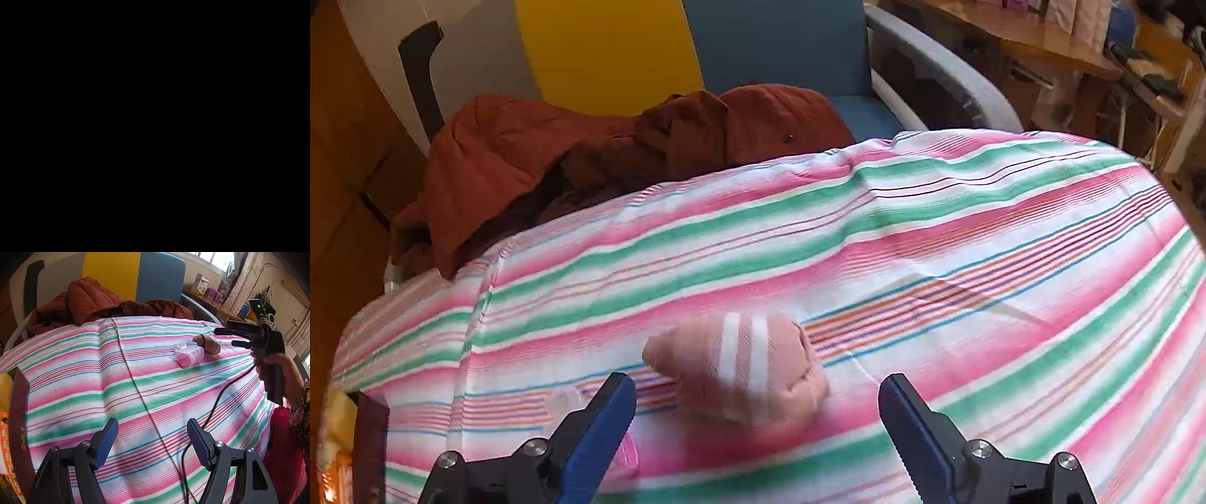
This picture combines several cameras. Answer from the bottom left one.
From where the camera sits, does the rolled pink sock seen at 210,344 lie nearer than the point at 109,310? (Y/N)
Y
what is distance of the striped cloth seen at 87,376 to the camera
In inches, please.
That's 7.4 inches.
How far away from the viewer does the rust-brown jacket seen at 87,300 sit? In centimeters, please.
That's 23.7 centimeters.
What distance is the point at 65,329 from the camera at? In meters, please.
The depth is 0.243 meters.
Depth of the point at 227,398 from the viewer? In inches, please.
8.8 inches, roughly.
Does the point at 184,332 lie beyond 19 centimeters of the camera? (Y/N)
Y
